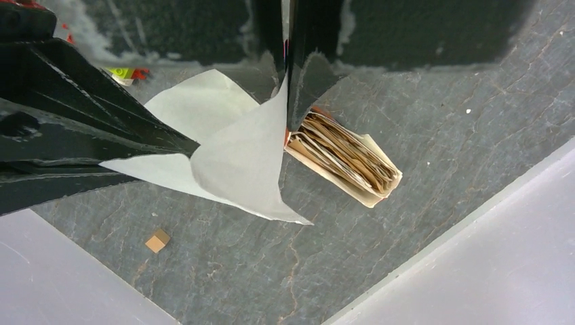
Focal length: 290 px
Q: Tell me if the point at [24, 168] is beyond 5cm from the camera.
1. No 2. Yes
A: 2.
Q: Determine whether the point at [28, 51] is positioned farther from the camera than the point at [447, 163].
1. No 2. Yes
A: 1.
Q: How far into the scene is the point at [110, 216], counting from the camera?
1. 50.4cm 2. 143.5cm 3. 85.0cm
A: 1.
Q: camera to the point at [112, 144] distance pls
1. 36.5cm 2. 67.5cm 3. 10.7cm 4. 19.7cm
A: 3.
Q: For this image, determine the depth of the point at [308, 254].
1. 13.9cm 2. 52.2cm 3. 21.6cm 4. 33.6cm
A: 2.
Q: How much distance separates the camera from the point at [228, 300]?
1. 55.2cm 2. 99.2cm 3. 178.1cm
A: 1.
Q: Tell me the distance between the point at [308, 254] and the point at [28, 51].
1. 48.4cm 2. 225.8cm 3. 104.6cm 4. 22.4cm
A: 1.
